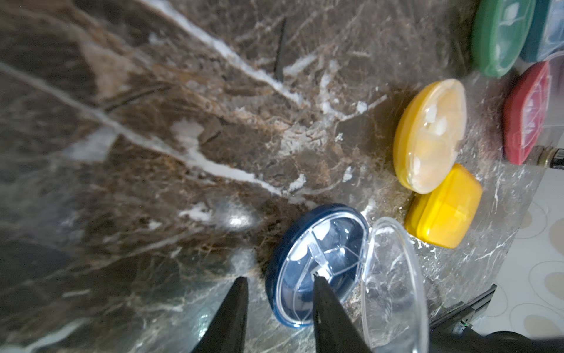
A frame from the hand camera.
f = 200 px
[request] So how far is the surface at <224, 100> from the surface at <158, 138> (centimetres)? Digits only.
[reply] 2.9
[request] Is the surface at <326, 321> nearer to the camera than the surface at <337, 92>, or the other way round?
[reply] surface at <326, 321>
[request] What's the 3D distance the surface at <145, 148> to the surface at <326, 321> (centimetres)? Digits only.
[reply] 8.8
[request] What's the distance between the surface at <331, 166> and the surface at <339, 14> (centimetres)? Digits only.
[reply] 7.3
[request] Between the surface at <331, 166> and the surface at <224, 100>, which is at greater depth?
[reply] surface at <331, 166>
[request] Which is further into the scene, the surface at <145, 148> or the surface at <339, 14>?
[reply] surface at <339, 14>
